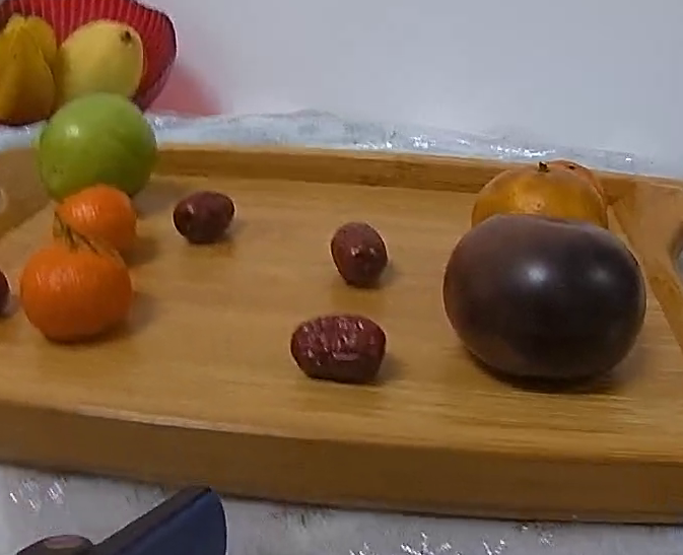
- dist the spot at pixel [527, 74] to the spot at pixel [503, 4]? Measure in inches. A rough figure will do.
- I get 3 in.
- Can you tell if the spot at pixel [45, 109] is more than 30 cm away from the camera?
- Yes.
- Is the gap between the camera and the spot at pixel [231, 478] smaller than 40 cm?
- Yes.
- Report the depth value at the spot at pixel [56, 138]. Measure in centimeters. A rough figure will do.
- Somewhere near 34 cm.
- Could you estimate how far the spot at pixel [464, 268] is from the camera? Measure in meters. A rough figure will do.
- Roughly 0.23 m from the viewpoint.
